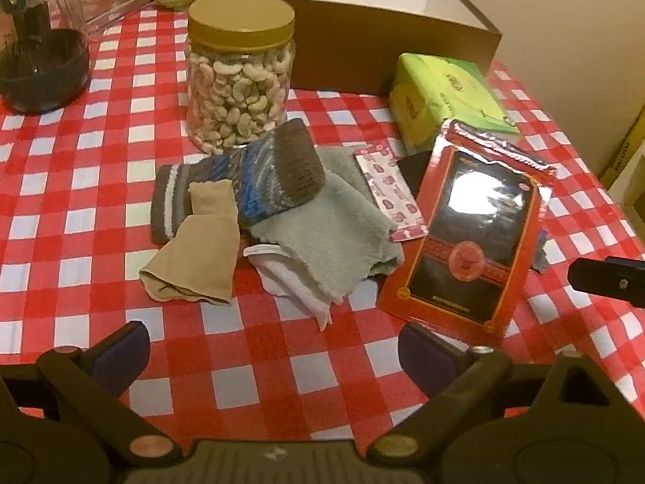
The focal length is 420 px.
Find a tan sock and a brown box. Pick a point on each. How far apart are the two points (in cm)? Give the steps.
Tan sock: at (193, 268), depth ≈ 29.2 cm
Brown box: at (361, 13), depth ≈ 40.6 cm
Difference across the image ≈ 30.1 cm
Depth difference = 40.6 − 29.2 = 11.4 cm
Total distance = √(difference across the image² + depth difference²) = √(30.1² + 11.4²) = 32.2 cm
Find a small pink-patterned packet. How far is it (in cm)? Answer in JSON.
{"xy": [376, 162], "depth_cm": 33.1}
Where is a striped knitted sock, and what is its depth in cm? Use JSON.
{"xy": [277, 174], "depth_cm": 31.2}
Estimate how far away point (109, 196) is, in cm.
36.1
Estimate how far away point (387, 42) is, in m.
0.434
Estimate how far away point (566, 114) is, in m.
1.129
